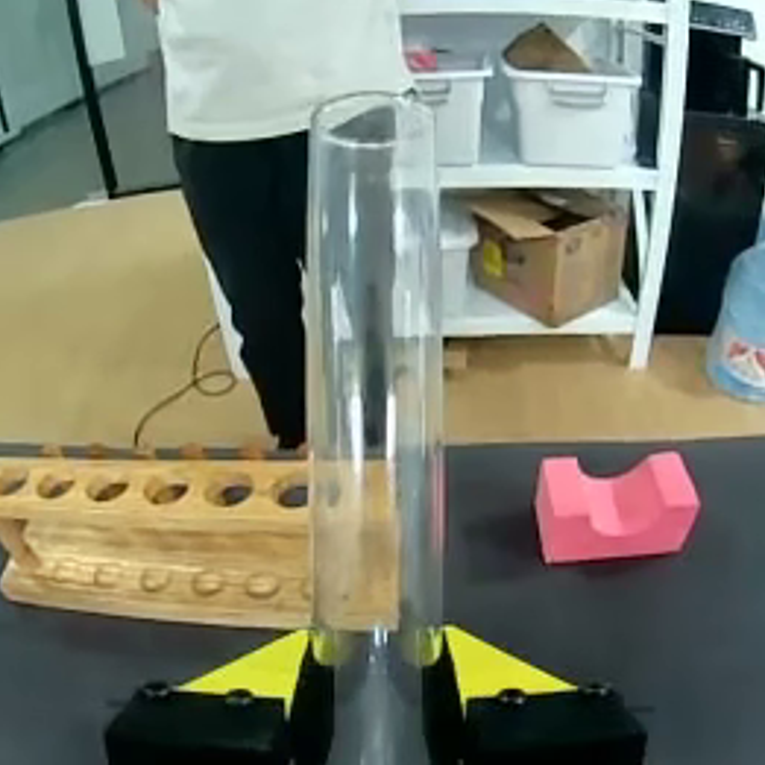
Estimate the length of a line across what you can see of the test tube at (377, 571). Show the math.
True span ≈ 2.0 cm
Endpoints: (315, 571), (441, 571)
Apparent span = 441 − 315 = 126 px
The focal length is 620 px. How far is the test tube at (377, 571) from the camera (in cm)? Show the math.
Distance from the camera = focal length × true span / apparent span = 620 × 2.0 / 126 = 9.8 cm
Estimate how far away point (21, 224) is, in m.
3.06
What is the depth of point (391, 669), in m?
0.09
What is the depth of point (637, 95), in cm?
144.4
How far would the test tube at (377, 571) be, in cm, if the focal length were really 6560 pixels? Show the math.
Distance from the camera = focal length × true span / apparent span = 6560 × 2.0 / 126 = 104.1 cm
